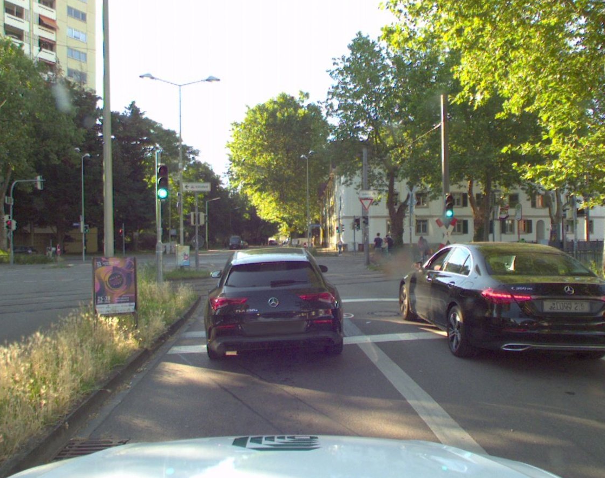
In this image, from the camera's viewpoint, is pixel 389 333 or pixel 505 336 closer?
pixel 505 336

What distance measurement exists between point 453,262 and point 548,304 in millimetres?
1803

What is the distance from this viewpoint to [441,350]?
6981mm

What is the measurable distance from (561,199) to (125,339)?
5251 centimetres

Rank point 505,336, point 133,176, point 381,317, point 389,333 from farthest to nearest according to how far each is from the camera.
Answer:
point 133,176 → point 381,317 → point 389,333 → point 505,336

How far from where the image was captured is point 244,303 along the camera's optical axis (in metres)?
6.04

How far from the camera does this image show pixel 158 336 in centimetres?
782

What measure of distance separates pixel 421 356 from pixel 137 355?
142 inches

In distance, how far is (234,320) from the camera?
599cm

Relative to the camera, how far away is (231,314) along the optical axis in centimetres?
593

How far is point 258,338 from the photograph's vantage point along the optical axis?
5963mm

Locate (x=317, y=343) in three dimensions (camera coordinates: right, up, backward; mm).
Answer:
(147, -1187, -6071)

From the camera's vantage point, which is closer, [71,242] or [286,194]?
[71,242]

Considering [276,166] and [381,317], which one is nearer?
[381,317]

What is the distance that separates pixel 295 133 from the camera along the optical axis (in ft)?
202

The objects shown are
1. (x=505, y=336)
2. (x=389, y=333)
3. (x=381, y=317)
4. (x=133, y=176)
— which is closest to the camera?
(x=505, y=336)

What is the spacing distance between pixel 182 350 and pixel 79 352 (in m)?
2.22

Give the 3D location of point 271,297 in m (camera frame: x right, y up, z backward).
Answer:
(-0.38, -0.67, -6.06)

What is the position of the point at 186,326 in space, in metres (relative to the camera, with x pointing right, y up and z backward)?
(-2.24, -1.63, -9.80)

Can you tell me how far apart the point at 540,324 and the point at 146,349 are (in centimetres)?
487

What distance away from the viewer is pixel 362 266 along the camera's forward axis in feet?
97.9

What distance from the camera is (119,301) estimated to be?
7.98m

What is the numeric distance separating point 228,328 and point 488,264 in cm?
323
